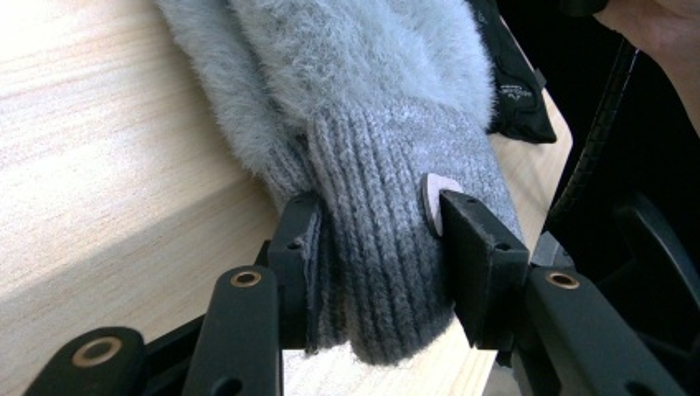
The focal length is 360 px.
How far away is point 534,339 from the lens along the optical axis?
68 mm

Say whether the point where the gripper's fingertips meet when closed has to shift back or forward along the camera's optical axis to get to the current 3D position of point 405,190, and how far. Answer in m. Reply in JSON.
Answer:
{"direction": "back", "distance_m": 0.021}

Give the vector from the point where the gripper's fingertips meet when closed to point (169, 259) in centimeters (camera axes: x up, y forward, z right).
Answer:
(-1.2, 0.1, -6.8)

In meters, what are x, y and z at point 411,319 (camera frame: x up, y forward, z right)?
(-0.029, 0.087, 0.015)

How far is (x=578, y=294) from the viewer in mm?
63

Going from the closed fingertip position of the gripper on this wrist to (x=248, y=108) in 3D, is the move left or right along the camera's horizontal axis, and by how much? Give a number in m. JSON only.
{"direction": "left", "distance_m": 0.040}

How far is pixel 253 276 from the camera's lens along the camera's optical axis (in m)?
0.069

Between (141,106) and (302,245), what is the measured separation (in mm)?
90

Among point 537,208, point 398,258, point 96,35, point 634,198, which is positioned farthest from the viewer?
point 634,198

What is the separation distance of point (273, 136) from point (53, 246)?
0.067 meters

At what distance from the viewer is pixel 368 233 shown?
0.088 meters

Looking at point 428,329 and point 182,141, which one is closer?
point 428,329

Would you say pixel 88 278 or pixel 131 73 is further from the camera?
pixel 131 73

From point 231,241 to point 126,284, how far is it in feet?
0.114

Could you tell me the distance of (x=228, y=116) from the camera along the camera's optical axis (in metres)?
0.107

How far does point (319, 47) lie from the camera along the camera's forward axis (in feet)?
0.321

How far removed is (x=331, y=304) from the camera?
9.2 cm

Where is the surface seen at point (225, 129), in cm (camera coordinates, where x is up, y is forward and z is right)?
(2.1, 10.8, -3.8)

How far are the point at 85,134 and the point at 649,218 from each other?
430 mm

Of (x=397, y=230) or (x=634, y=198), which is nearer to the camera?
(x=397, y=230)

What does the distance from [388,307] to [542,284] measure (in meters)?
0.035

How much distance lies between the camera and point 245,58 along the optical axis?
0.357 feet

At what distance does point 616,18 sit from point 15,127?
28.2 centimetres

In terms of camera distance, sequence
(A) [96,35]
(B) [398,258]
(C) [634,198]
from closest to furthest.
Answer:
1. (B) [398,258]
2. (A) [96,35]
3. (C) [634,198]

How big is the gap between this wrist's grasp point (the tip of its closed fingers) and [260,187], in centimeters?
5.4

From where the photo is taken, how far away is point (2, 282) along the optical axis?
89 millimetres

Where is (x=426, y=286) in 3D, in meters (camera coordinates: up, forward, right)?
(-0.022, 0.088, 0.019)
